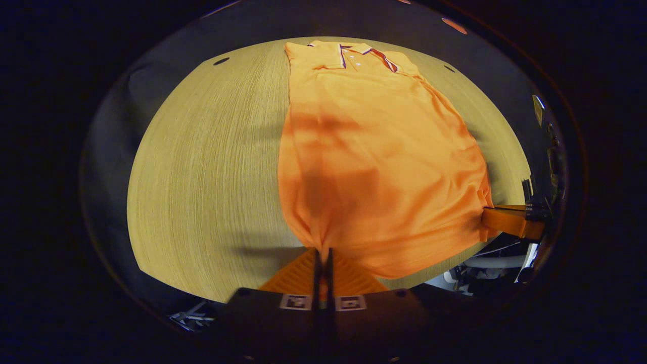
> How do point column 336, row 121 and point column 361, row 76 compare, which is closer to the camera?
point column 336, row 121
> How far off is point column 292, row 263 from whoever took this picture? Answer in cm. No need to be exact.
12 cm
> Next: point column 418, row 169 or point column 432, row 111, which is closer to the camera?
point column 418, row 169
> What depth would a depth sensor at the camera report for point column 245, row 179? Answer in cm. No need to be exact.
16 cm
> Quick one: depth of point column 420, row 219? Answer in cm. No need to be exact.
15 cm
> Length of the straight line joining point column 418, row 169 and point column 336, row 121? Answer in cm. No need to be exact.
12 cm
